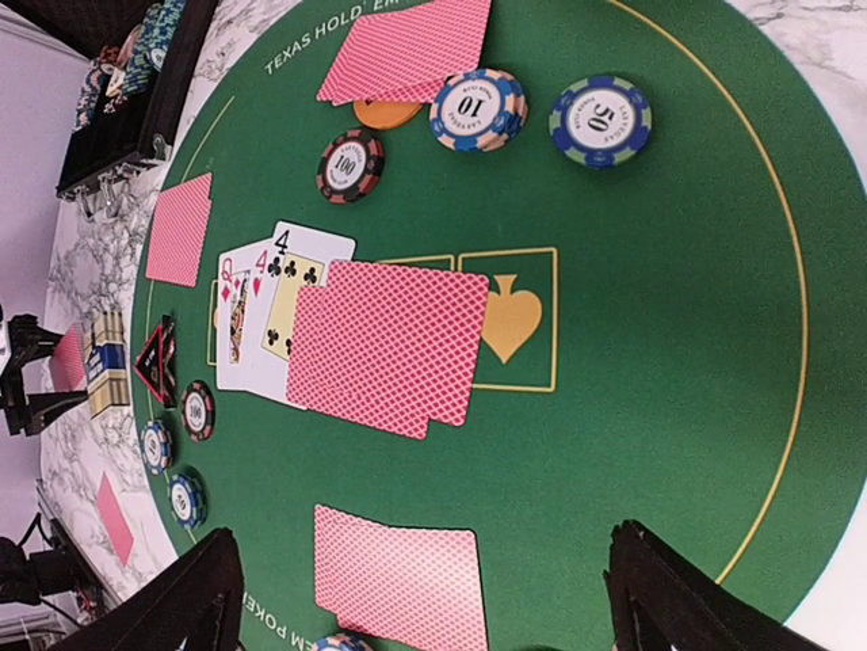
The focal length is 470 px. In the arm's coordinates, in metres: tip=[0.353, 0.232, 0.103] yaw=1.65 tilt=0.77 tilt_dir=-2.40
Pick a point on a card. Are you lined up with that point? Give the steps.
Card: pixel (302, 251)
Going straight down, the gripper lands at: (544, 478)
Offset right in the picture ~ -0.128 m
Offset up in the picture ~ 0.108 m
Picture right, in the arm's axes = (cos(yaw), sin(yaw)) = (cos(1.65), sin(1.65)) = (-0.079, 0.997)
Picture up, in the arm's axes = (-sin(yaw), cos(yaw)) = (-0.997, -0.079)
Move = offset right * picture right + offset up * picture up = -0.128 * (-0.079, 0.997) + 0.108 * (-0.997, -0.079) = (-0.098, -0.136) m
New position = tip + move = (0.353, 0.232) + (-0.098, -0.136) = (0.255, 0.096) m
Distance to move = sqrt((-0.098)**2 + (-0.136)**2) = 0.168 m
Lined up (within 0.02 m)? 0.168 >= 0.02, so no
